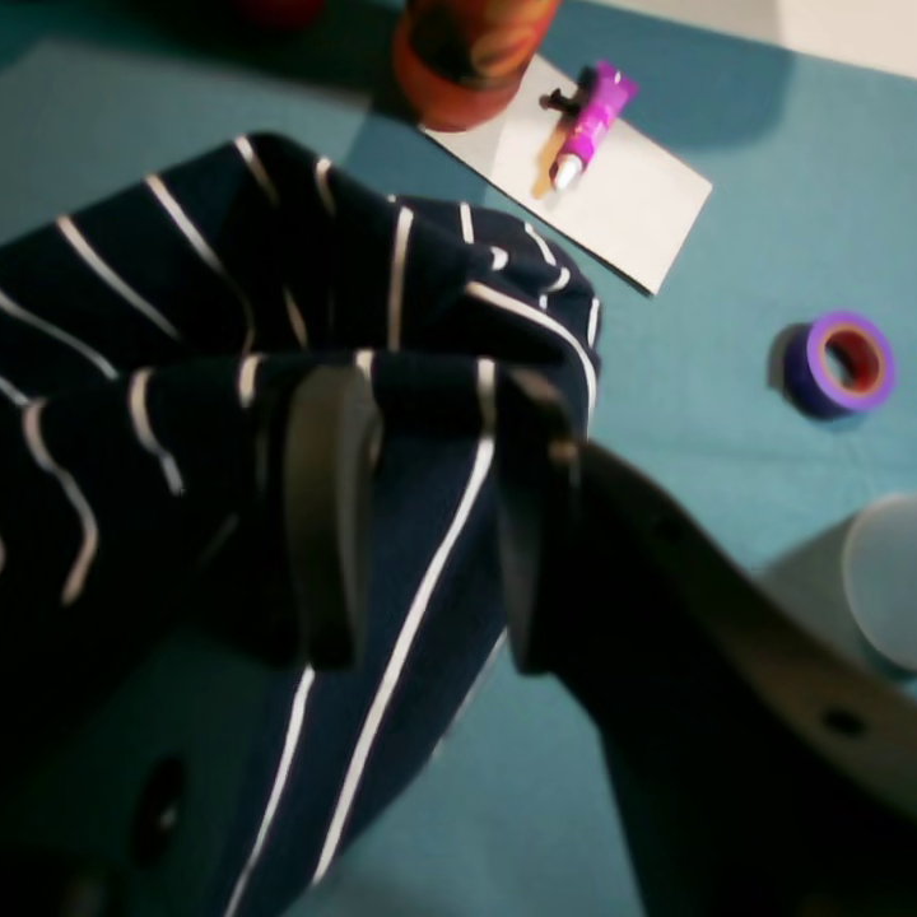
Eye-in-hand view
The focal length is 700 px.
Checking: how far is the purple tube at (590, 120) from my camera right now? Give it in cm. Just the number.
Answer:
34.0
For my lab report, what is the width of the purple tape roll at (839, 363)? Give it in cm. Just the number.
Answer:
5.8
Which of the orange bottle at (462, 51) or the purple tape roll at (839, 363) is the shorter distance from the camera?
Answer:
orange bottle
